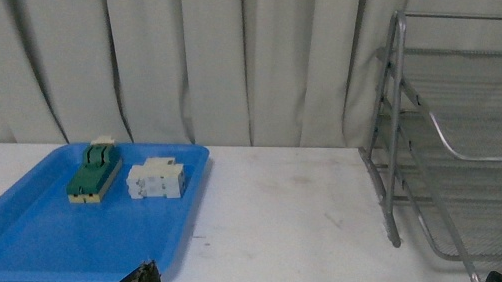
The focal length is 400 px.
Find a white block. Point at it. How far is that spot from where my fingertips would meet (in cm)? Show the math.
Where the fingertips would meet: pixel (313, 267), depth ≈ 10.2 cm
White block: pixel (156, 179), depth ≈ 58.4 cm
Ahead = object depth − fingertip depth = 58.4 − 10.2 = 48.2 cm
Right of the fingertips ≈ -18.8 cm
Down from the fingertips ≈ -2.8 cm
Total distance = √(ahead² + right² + down²) = √(48.2² + (-18.8)² + (-2.8)²) = 51.8 cm
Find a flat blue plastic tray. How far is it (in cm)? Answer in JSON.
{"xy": [50, 239], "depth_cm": 51.4}
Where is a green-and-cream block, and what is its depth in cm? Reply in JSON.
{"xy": [94, 173], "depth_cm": 60.4}
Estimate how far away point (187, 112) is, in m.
0.720
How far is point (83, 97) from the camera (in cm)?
68.8
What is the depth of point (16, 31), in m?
0.626
